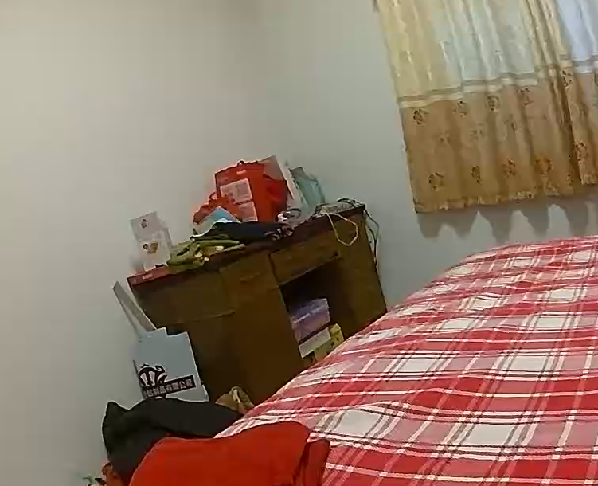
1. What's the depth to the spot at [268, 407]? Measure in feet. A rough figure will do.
2
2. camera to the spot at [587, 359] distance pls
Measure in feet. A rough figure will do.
2
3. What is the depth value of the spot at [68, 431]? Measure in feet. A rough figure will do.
6
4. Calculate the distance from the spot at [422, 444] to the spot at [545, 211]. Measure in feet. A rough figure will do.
7
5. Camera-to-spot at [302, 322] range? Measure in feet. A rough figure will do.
7
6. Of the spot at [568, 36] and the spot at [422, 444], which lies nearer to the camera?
spot at [422, 444]
